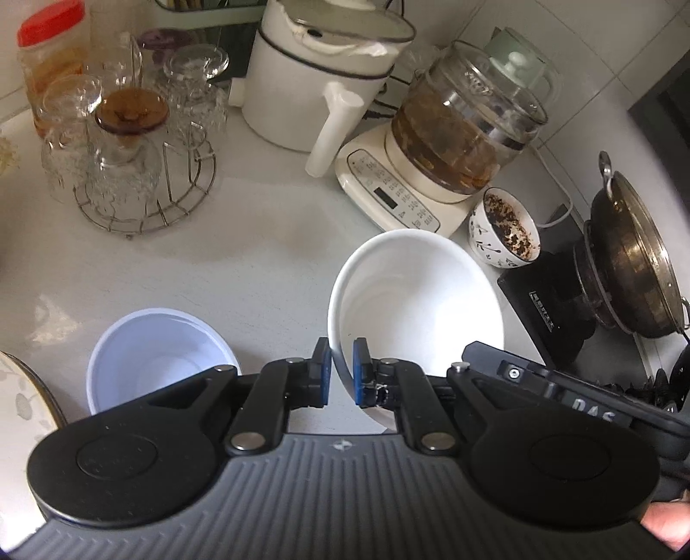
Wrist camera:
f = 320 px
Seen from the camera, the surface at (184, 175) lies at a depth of 0.31 m.
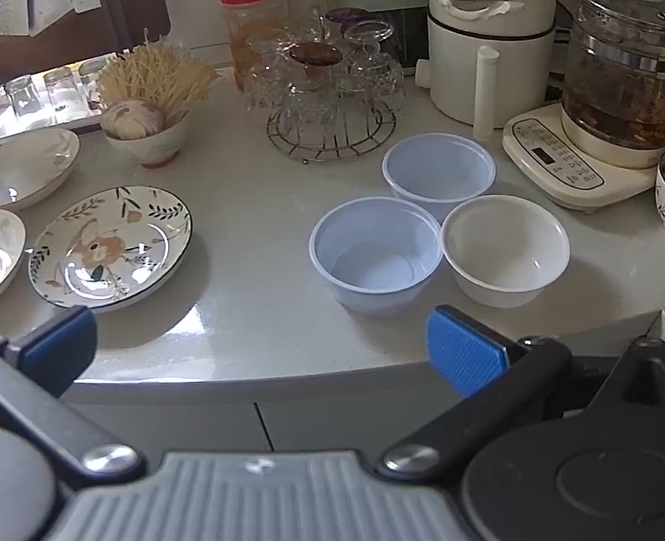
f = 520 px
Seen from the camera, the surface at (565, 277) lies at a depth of 0.46 m.
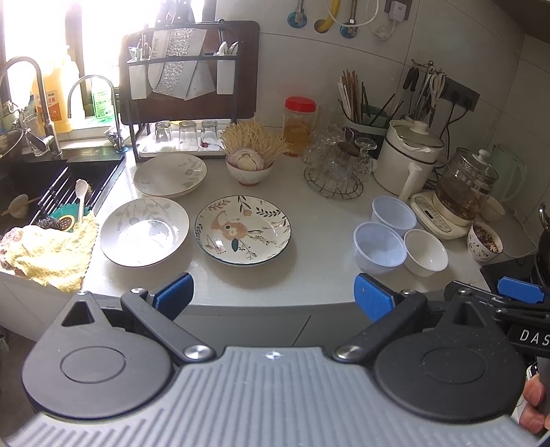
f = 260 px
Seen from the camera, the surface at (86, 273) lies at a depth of 0.38 m.
